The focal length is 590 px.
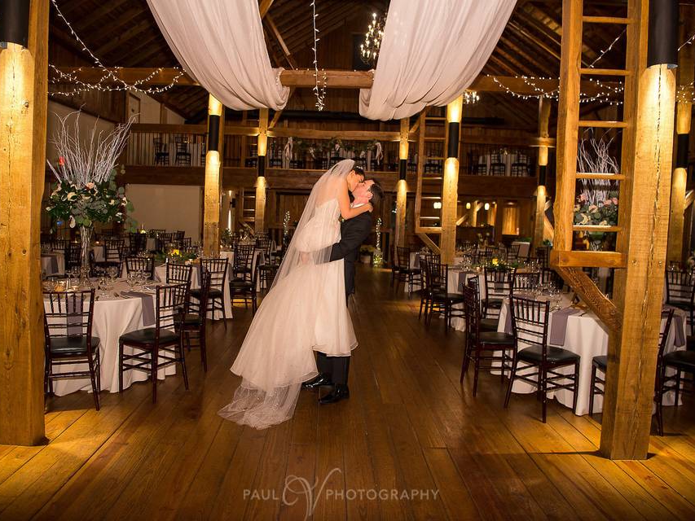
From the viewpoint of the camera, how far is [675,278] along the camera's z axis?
8.15 meters

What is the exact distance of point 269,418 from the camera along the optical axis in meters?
4.10

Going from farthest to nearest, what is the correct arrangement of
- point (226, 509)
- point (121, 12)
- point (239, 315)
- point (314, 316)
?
1. point (121, 12)
2. point (239, 315)
3. point (314, 316)
4. point (226, 509)

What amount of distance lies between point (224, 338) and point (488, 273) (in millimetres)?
3396

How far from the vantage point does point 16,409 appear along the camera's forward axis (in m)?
3.50

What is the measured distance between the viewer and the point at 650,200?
11.5 feet

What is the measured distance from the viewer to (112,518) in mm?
2788

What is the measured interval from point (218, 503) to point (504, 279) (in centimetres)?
555

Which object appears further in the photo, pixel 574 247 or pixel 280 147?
pixel 280 147

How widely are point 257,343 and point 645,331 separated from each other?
8.55 feet

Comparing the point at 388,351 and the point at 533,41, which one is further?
the point at 533,41

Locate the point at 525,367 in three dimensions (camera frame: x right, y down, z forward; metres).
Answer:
(1.39, 0.84, 4.64)

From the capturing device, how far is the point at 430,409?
15.0 feet

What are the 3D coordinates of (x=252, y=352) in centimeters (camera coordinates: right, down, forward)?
(-71, 69, 440)

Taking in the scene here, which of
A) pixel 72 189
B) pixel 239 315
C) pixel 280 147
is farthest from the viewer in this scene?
pixel 280 147

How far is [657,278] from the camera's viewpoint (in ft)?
11.5

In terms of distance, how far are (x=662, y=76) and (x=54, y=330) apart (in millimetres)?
4627

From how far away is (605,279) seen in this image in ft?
22.1

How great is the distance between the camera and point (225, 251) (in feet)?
34.7

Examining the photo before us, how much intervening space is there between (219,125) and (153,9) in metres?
6.20

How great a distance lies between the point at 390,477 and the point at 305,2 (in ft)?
50.1

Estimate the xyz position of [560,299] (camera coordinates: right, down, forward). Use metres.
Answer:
(1.90, 0.35, 5.30)

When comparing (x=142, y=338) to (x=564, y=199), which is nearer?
(x=564, y=199)
